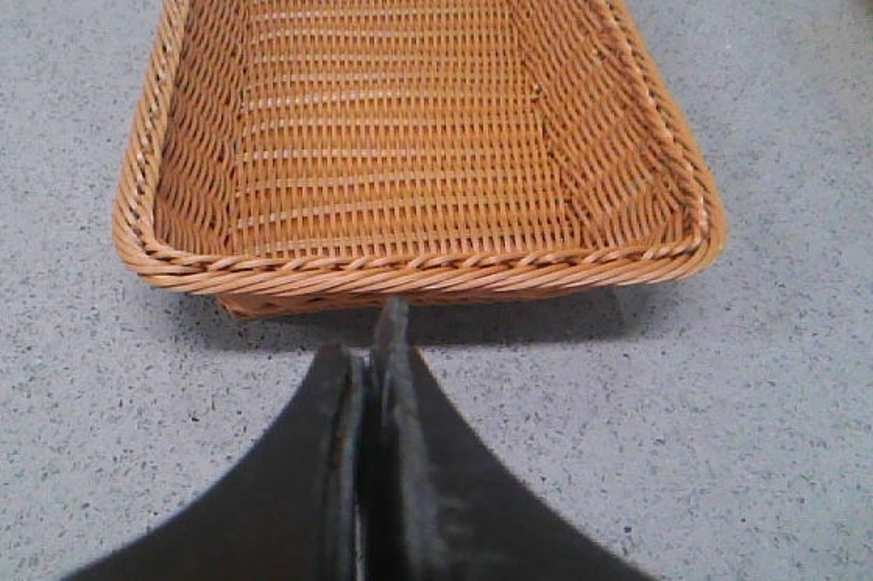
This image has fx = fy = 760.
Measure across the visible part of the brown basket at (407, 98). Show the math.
Real size ≈ 24.2 cm
Edge pixels: (141, 102), (672, 102)
Size in the image = 672 − 141 = 531 px
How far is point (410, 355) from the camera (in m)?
0.111
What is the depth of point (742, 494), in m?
0.297
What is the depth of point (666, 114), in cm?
35.0
